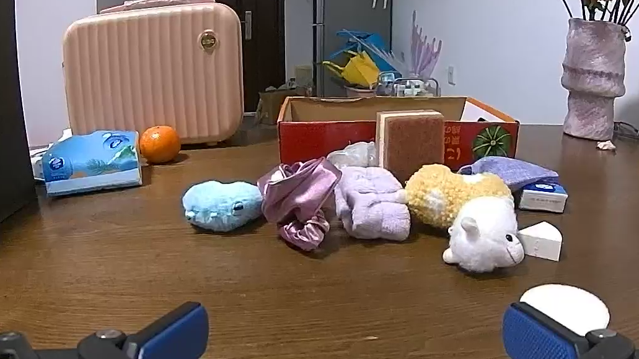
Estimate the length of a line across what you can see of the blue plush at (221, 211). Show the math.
Physical size ≈ 5.0 cm
Opposite edges: (221, 182), (221, 233)
Size in the image = 233 - 182 = 51 px
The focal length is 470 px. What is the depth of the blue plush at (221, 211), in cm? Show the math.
Distance from the camera = focal length · physical size / size in the image = 470 · 5.0 / 51 = 46.1 cm
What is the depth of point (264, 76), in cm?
493.1
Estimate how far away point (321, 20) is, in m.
3.143
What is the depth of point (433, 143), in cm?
50.1
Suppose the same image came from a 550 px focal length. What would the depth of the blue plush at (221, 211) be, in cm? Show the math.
Distance from the camera = focal length · physical size / size in the image = 550 · 5.0 / 51 = 53.9 cm
